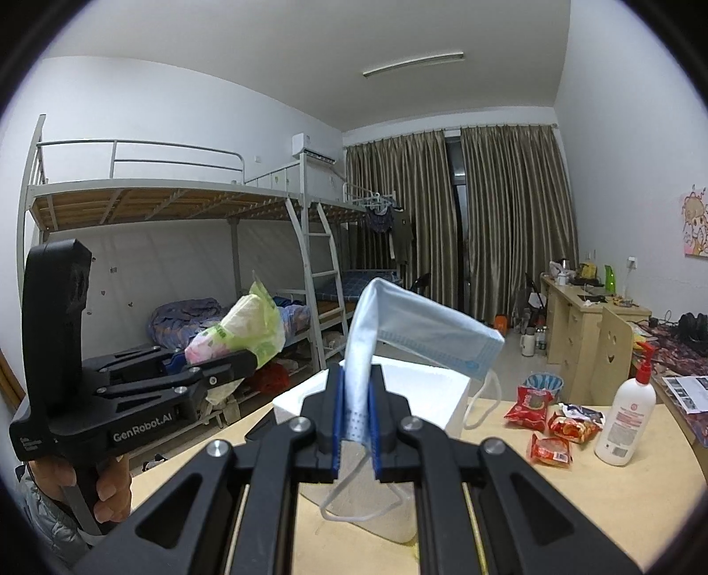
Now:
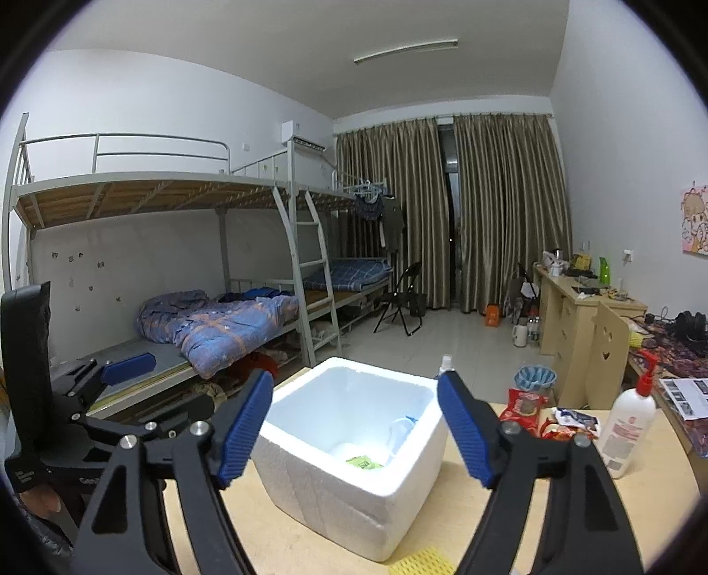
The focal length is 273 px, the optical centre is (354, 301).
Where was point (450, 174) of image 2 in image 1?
[458, 186]
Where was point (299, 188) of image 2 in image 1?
[311, 200]
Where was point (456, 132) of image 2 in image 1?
[463, 144]
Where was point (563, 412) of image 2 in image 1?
[569, 407]
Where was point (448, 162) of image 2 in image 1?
[456, 174]
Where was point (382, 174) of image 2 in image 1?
[391, 186]
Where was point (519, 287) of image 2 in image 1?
[527, 298]
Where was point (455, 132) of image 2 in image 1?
[462, 144]
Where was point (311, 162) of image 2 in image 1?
[321, 174]
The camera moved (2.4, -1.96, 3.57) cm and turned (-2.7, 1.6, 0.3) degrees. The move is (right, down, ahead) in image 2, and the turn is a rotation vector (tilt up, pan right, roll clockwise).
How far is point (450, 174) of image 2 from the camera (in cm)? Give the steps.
Same point in image 1: (458, 186)
Lens distortion: too large to triangulate
Depth by eye ≈ 328.0 cm
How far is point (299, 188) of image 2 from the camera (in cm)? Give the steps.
Same point in image 1: (311, 200)
Lens distortion: too large to triangulate
Depth by eye ≈ 194.2 cm
